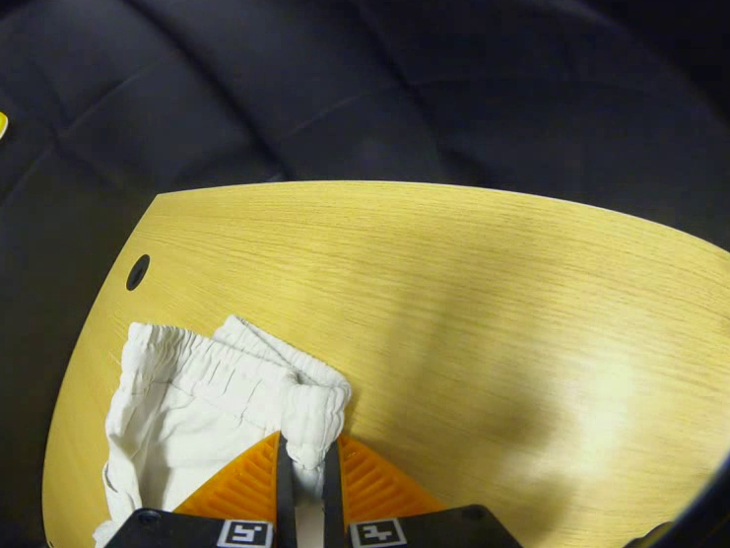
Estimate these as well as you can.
distance camera point (x=469, y=404)
Answer in inches. Roughly 5.0 inches.
Would you say the elastic waist at pixel (x=247, y=372) lies more than 3.3 inches from where the camera is? yes
Pick the nearer of point (x=138, y=293) and point (x=468, y=93). Point (x=138, y=293) is nearer.
